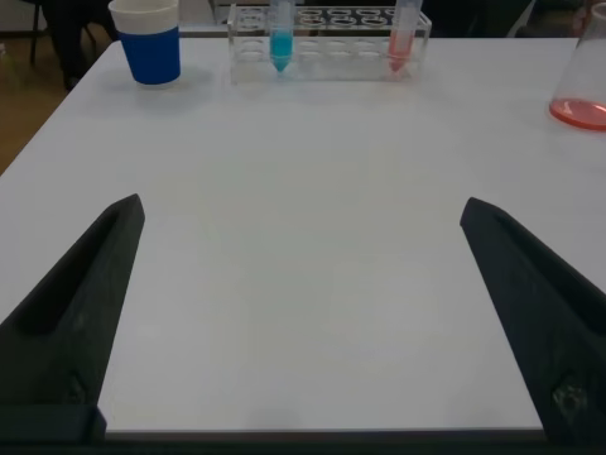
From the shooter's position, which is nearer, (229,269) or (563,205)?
(229,269)

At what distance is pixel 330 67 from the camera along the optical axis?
517 mm

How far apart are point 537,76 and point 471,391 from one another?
0.480m

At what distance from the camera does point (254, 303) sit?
0.876 feet

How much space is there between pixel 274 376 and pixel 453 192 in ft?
0.749

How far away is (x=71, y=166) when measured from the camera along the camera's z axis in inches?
14.40

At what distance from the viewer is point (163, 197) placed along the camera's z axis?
1.117ft

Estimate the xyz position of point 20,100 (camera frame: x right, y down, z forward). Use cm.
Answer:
(-142.6, -64.2, 193.6)

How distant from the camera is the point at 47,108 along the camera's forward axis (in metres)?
1.891

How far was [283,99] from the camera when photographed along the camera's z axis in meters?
0.480

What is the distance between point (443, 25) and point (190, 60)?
0.828 m

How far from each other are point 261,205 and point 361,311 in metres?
0.124

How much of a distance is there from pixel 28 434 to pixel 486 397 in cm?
22.8

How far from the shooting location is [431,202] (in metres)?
0.352

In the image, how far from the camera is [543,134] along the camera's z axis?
44.5cm

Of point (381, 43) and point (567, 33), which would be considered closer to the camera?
point (381, 43)

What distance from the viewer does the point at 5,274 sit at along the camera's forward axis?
27.1 centimetres

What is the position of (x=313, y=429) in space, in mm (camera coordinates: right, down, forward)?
(5, 105, 213)

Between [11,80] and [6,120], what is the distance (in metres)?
0.357

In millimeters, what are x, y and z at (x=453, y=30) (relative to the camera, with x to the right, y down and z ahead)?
(403, -528, 1123)

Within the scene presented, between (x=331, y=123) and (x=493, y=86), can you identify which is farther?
(x=493, y=86)

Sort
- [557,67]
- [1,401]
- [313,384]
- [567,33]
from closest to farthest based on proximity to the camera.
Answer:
[1,401]
[313,384]
[557,67]
[567,33]

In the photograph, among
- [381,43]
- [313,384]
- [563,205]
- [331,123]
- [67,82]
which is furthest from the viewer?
[67,82]
